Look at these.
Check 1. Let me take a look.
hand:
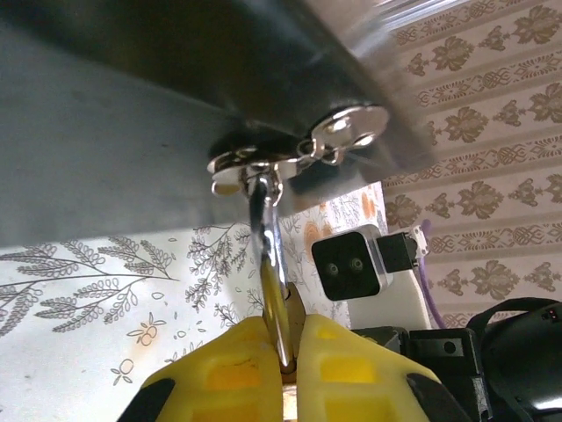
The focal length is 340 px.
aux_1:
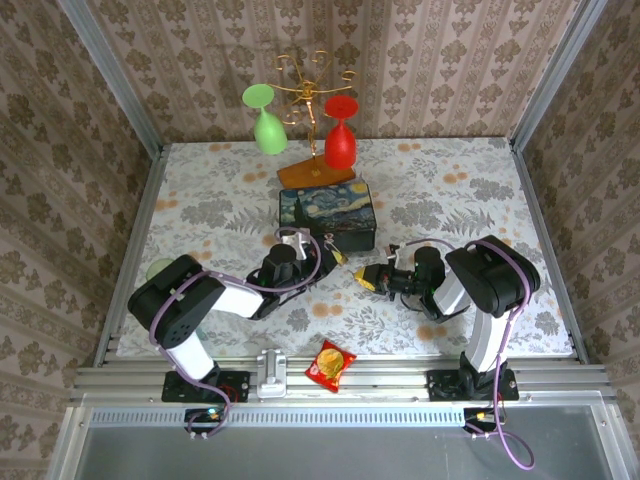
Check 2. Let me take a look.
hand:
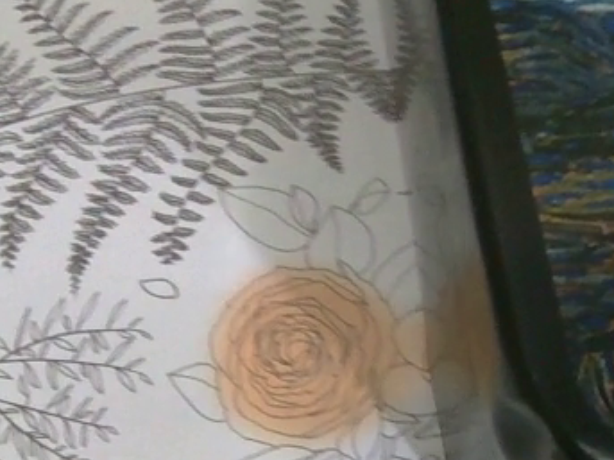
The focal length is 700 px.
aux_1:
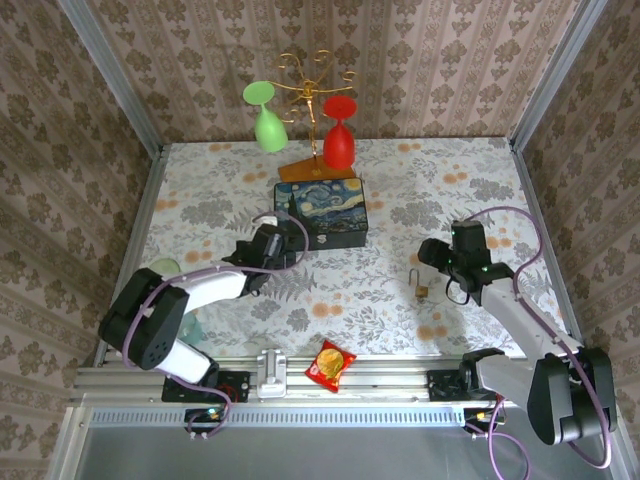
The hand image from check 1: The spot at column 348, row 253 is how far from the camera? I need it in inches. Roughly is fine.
8
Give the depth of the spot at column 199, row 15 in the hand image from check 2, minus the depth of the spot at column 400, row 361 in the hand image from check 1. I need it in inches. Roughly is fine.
5
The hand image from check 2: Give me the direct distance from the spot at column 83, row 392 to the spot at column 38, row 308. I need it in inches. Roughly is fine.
1
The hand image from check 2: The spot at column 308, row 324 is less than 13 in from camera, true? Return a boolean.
true
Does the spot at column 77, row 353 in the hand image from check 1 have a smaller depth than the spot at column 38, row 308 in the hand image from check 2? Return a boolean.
true
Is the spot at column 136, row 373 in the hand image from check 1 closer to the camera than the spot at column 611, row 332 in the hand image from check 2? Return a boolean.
false
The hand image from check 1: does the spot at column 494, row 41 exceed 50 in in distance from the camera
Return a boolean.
false
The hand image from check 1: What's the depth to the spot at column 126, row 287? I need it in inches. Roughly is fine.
6
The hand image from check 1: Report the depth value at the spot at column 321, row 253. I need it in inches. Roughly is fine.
9
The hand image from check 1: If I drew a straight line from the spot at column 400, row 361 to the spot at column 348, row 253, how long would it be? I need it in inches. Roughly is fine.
6
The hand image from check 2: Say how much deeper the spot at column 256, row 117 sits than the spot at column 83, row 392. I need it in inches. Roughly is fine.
1
